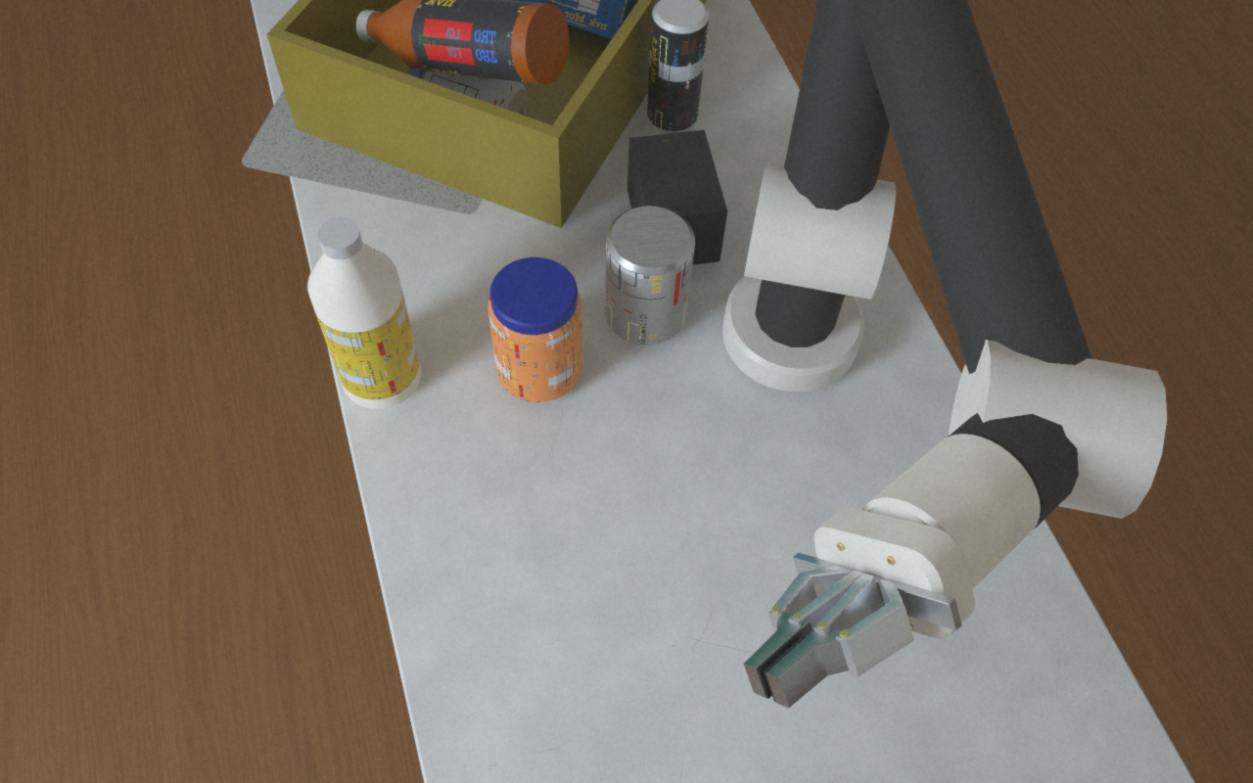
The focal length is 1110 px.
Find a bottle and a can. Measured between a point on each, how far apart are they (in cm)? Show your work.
Bottle: pixel (363, 317), depth: about 84.3 cm
Can: pixel (648, 274), depth: about 90.4 cm
Gap across the image: about 22.1 cm
Depth gap = 90.4 - 84.3 = 6.1 cm
Total distance = sqrt(gap across the image^2 + depth gap^2) = sqrt(22.1^2 + 6.1^2) = 22.9 cm
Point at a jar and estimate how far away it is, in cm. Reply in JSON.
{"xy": [536, 329], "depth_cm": 86.7}
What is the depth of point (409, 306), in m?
1.011
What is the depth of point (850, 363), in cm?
97.4
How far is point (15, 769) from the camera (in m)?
1.524
